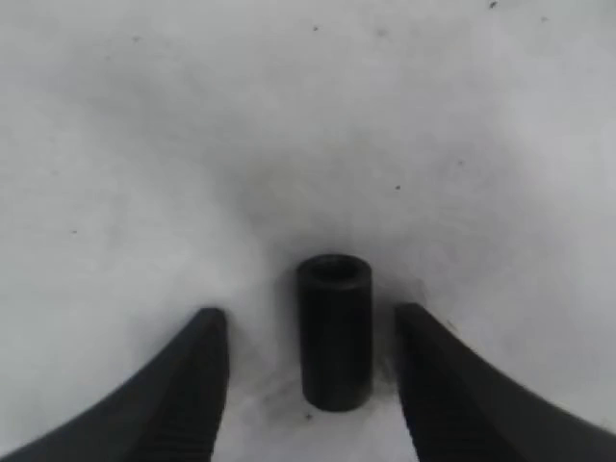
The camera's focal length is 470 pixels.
Measure how far the spot at (136, 186) and the short black sleeve at (336, 330) are from each other. Roughly is fine. Tell me briefly.
=> roughly 6 cm
Between the spot at (557, 69) and the spot at (342, 378), how far is it? Roughly is fine. Tell me briefly.
=> ~9 cm
The short black sleeve at (336, 330) is how far from the camera? Roughly is fine. Tell me briefly.
=> Around 11 cm.
